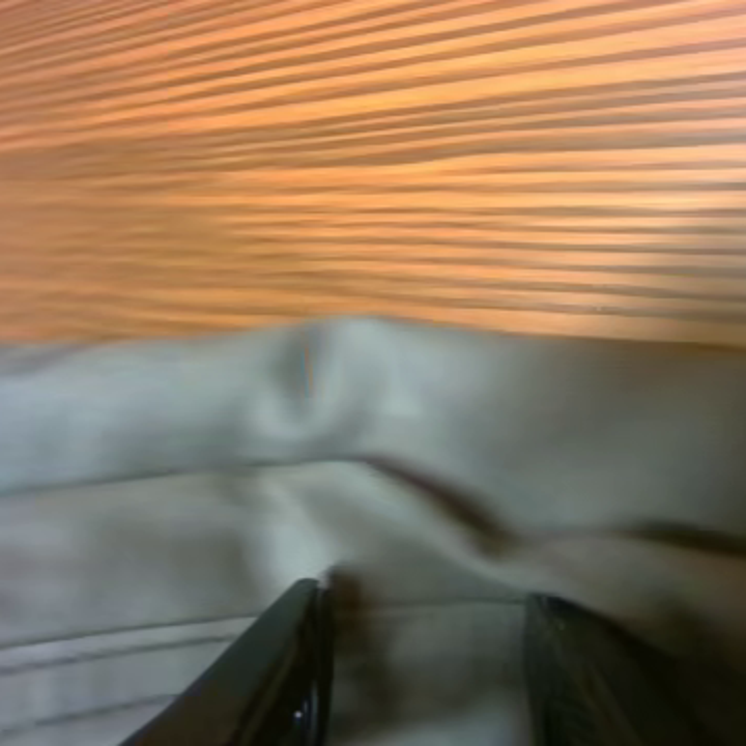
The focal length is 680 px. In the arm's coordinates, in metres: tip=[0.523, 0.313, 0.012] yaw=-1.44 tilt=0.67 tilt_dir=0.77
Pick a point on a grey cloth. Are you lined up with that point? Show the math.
Grey cloth: at (52, 506)
Where the gripper would land if lowered straight down: (450, 602)
Offset right in the picture ≈ -0.094 m
Offset up in the picture ≈ 0.009 m
Picture right, in the arm's axes = (cos(yaw), sin(yaw)) = (cos(-1.44), sin(-1.44)) = (0.130, -0.991)
Picture up, in the arm's axes = (-sin(yaw), cos(yaw)) = (0.991, 0.130)
Move = offset right × picture right + offset up × picture up = -0.094 × (0.130, -0.991) + 0.009 × (0.991, 0.130) = (-0.003, 0.094) m
Target = tip + move = (0.523, 0.313) + (-0.003, 0.094) = (0.520, 0.407) m
Length of the move = √((-0.003)² + 0.094²) = 0.094 m
Lined up (within 0.02 m)? 0.094 ≥ 0.02, so no
